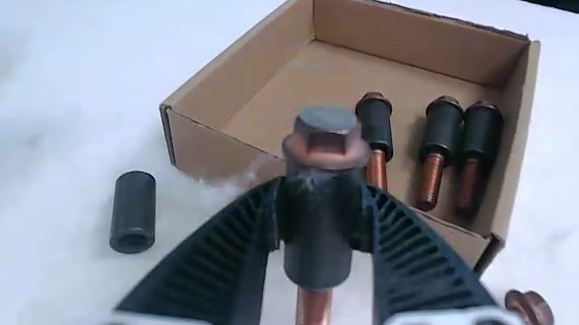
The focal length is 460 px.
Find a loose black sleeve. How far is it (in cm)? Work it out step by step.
Location: (133, 210)
Endpoints: (112, 211), (154, 213)
Size in pixels = √((154 - 112)² + (213 - 211)²) = 42 px
Actual size ≈ 1.9 cm
Depth = focal length × actual size / size in pixels = 460 × 1.9 / 42 = 20.8 cm
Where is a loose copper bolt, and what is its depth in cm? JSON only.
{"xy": [530, 310], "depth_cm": 17.3}
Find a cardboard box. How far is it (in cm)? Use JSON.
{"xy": [235, 91], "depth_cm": 25.6}
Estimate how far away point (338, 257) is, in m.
0.12
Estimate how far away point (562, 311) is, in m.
0.19
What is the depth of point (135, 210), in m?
0.20
